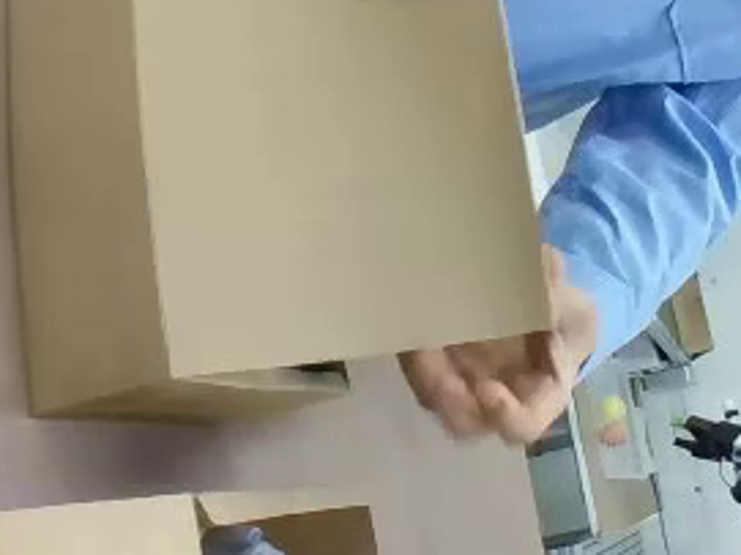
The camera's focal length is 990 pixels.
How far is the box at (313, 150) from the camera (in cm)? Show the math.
Real span ≈ 24.6 cm
Edges: (14, 177), (521, 133)
Span in pixels = sqrt((521 - 14)^2 + (177 - 133)^2) = 509 px
Distance = focal length * real span / span in pixels = 990 * 24.6 / 509 = 47.8 cm
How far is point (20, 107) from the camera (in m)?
0.44
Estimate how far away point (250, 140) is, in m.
0.45
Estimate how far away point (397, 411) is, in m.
0.87
